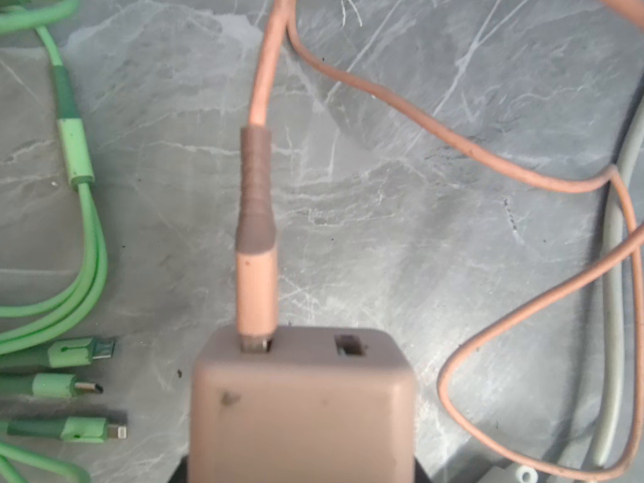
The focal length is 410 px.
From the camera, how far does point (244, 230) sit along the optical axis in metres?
0.077

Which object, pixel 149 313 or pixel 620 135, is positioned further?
pixel 620 135

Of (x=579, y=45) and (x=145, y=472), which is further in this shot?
(x=579, y=45)

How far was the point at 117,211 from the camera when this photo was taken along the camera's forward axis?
0.152 m

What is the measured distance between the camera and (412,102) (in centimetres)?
17.6

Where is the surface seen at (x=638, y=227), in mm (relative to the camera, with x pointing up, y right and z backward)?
(6, 142, -195)

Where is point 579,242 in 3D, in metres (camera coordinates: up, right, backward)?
(0.000, 0.113, -0.190)

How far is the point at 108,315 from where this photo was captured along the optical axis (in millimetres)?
150

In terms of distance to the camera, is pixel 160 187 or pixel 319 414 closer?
pixel 319 414

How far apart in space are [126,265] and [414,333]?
117 mm

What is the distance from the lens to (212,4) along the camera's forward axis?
6.33 inches

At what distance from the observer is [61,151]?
14.9 cm

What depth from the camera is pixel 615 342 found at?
0.608ft

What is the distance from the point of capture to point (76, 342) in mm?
144

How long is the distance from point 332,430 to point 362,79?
126mm

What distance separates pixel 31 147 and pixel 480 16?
18.8 cm

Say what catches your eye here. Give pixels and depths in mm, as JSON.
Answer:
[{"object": "adapter", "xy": [298, 402], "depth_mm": 70}]

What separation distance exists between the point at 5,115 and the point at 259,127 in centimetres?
12.3
